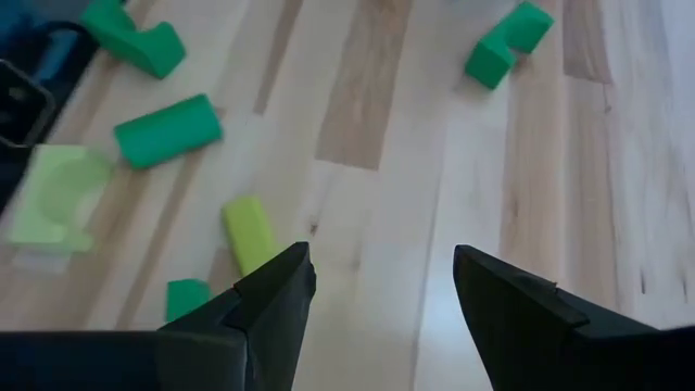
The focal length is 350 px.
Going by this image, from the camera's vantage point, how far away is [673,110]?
0.890 ft

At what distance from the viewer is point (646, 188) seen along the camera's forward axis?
248 mm

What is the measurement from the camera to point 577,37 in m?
0.29

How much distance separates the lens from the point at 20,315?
20.4 centimetres

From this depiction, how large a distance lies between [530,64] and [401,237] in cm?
18.2

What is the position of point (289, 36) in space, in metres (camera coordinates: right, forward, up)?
(-0.051, 0.283, 0.130)

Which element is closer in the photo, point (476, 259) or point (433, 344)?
point (476, 259)

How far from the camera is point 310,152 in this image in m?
0.25

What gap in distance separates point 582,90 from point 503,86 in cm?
6.4

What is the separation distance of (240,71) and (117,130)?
9.7cm

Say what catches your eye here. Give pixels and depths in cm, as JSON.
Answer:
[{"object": "lime bar", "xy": [248, 232], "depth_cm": 21.2}, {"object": "green cylinder", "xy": [168, 134], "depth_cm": 22.3}]

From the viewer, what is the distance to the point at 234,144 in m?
0.25

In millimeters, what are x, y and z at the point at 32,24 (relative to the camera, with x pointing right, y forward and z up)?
(-216, 235, 116)

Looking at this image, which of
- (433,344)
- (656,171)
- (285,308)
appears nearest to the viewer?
(285,308)

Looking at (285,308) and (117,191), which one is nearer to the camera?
(285,308)

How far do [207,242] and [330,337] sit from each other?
0.10 metres

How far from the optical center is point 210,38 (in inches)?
10.99

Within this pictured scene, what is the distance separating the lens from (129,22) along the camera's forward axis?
0.873ft
